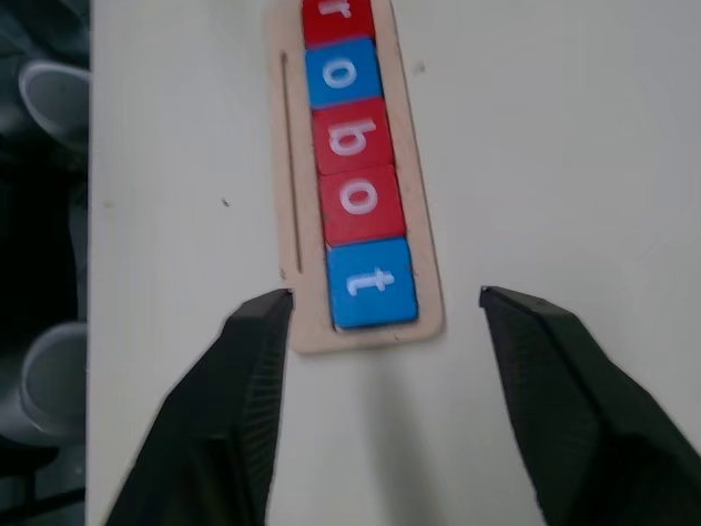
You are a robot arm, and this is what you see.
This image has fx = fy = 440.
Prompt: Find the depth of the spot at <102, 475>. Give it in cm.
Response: ~17.6 centimetres

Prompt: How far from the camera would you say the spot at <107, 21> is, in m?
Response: ~0.227 metres

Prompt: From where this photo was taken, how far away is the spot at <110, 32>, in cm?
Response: ~22.5 centimetres

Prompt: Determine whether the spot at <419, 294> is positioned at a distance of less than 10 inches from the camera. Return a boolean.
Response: True

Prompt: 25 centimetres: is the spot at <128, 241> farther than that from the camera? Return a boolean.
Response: False

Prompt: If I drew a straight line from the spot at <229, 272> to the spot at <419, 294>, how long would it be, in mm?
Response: ~81 millimetres

